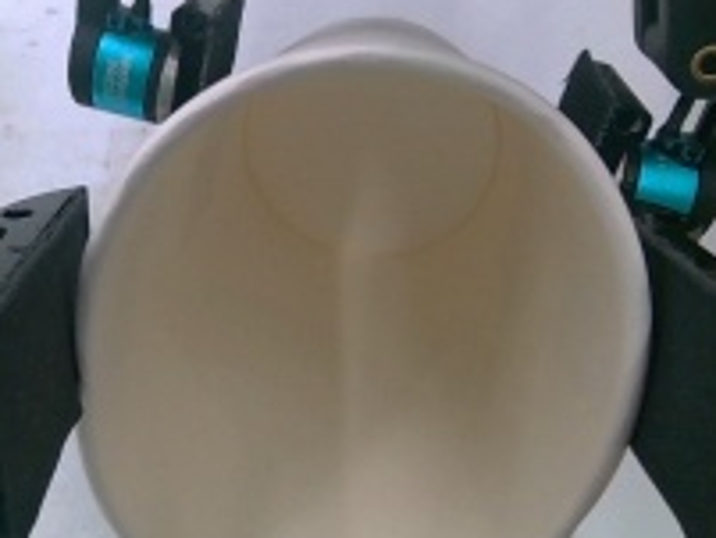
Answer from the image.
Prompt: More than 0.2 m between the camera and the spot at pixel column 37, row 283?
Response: No

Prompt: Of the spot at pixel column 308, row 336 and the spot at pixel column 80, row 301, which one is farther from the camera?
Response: Seen from the camera, of the spot at pixel column 80, row 301 and the spot at pixel column 308, row 336 the further one is the spot at pixel column 308, row 336.

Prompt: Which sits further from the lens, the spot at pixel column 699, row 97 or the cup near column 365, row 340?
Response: Between the cup near column 365, row 340 and the spot at pixel column 699, row 97, the object deeper in the scene is the cup near column 365, row 340.

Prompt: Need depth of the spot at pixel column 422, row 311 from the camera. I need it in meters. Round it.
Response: The range from the camera to the spot at pixel column 422, row 311 is 0.14 m.

